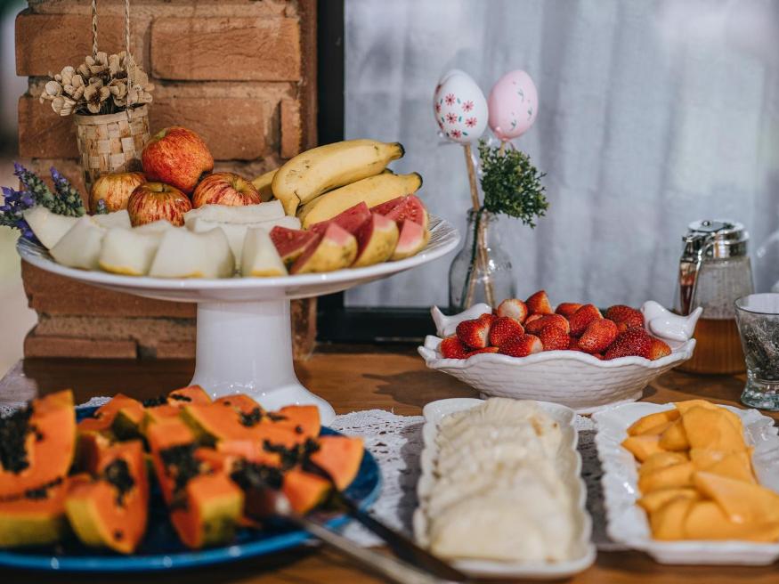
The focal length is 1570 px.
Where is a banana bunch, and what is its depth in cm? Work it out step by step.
Location: (337, 180)
Opposite edges: (259, 190), (417, 174)
Size in the image = sqrt((417 - 259)^2 + (190 - 174)^2) = 159 px
Actual size ≈ 14.2 cm
Depth = focal length * actual size / size in the image = 1570 * 14.2 / 159 = 140.2 cm
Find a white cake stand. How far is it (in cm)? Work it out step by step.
Location: (250, 316)
Opposite edges: (28, 262), (458, 243)
Size in the image = sqrt((458 - 28)^2 + (262 - 243)^2) = 430 px
Actual size ≈ 35.3 cm
Depth = focal length * actual size / size in the image = 1570 * 35.3 / 430 = 128.9 cm
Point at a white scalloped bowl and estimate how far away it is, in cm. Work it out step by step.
Location: (557, 371)
Opposite edges: (426, 363), (685, 360)
Size in the image = sqrt((685 - 426)^2 + (363 - 360)^2) = 259 px
Actual size ≈ 21.9 cm
Depth = focal length * actual size / size in the image = 1570 * 21.9 / 259 = 132.8 cm
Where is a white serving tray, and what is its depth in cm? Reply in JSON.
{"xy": [701, 552], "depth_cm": 106.5}
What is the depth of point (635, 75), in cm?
163.4
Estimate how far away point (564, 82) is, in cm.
163.8
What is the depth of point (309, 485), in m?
1.057
